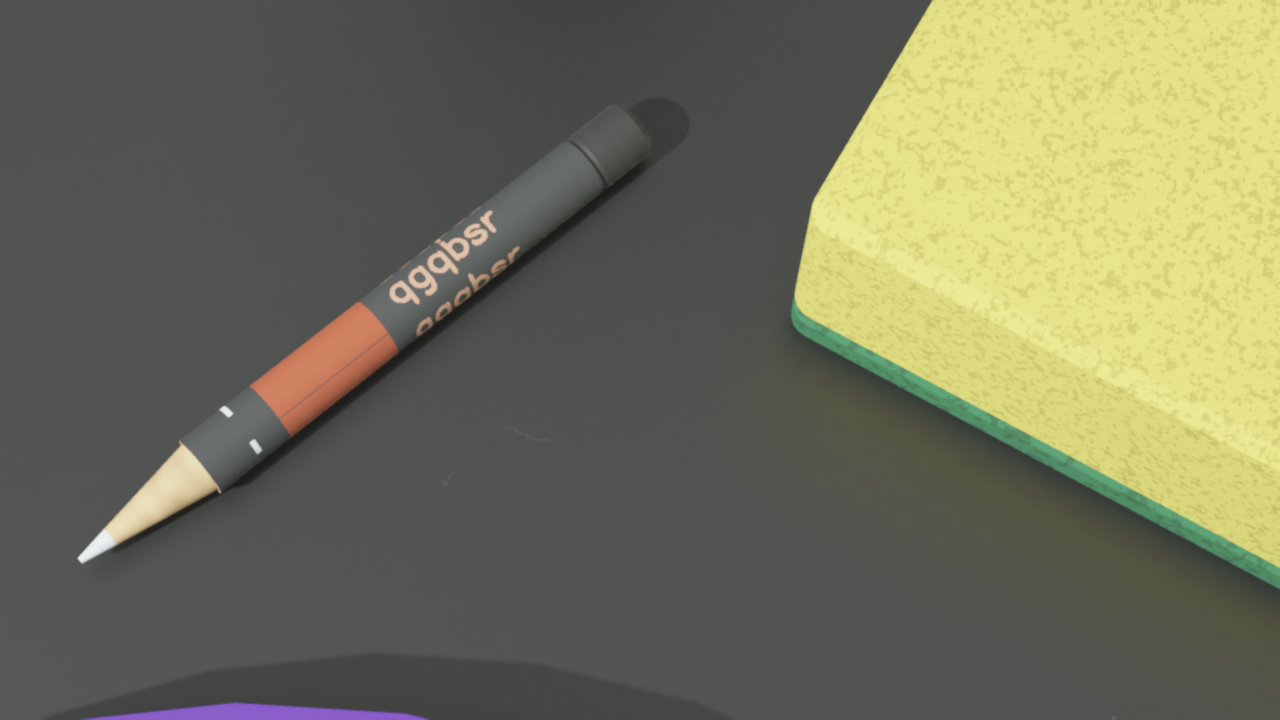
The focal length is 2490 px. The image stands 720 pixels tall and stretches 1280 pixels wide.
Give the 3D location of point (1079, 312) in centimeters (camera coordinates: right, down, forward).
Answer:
(5.3, -0.6, 29.9)

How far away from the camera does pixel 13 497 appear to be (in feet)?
1.08

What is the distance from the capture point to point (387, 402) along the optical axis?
33.4 cm

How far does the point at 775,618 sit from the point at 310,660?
60 millimetres

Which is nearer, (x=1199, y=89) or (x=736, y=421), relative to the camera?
(x=1199, y=89)

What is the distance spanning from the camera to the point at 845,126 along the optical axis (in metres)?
0.35

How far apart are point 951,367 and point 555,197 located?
5.8 centimetres

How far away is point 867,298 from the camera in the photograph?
12.40 inches

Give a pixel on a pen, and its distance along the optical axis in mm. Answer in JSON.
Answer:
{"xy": [385, 321], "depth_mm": 329}

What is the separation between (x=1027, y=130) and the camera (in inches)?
12.10

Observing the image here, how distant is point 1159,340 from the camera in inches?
11.74

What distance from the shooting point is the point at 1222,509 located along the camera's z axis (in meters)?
0.31

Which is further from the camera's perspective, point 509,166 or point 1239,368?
point 509,166

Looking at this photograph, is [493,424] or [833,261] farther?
[493,424]

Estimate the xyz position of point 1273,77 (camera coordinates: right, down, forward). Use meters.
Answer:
(0.079, -0.035, 0.310)

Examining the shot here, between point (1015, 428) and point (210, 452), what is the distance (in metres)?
0.10

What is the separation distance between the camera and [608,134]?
33.9cm

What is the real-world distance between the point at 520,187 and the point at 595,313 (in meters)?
0.02
